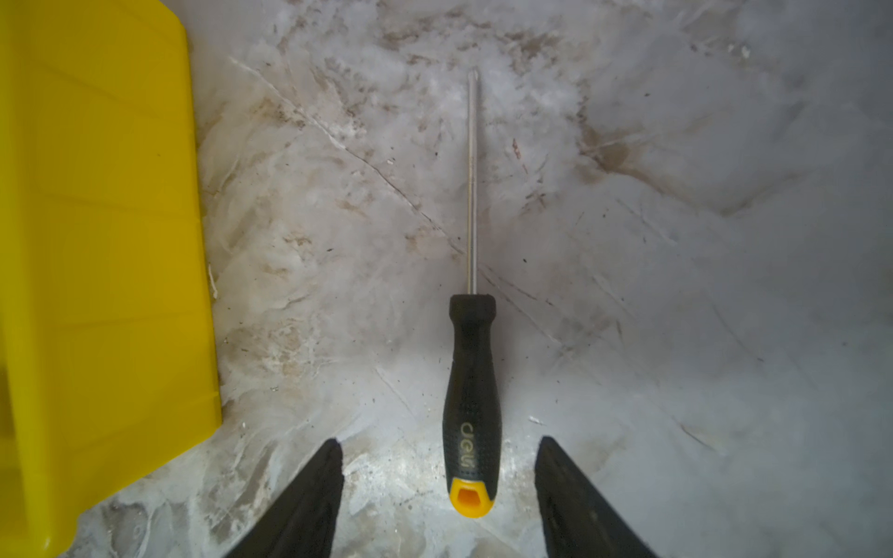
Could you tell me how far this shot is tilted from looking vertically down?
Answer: Around 9°
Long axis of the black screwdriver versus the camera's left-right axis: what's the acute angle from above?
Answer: Around 89°
